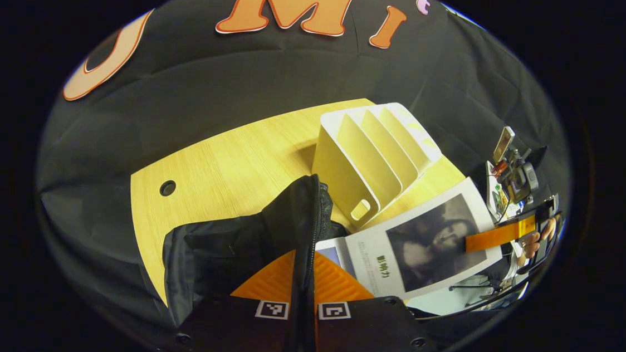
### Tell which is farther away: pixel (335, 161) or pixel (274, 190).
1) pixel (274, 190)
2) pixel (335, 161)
1) pixel (274, 190)

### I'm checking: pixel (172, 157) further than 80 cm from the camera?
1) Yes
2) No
2) No

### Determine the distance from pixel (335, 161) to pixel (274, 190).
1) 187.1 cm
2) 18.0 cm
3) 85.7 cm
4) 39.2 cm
2) 18.0 cm

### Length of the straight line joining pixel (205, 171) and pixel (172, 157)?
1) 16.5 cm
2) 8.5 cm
1) 16.5 cm

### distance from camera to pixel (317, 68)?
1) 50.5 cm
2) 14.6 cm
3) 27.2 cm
1) 50.5 cm

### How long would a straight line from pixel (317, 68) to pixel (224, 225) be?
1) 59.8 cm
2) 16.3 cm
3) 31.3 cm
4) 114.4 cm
1) 59.8 cm

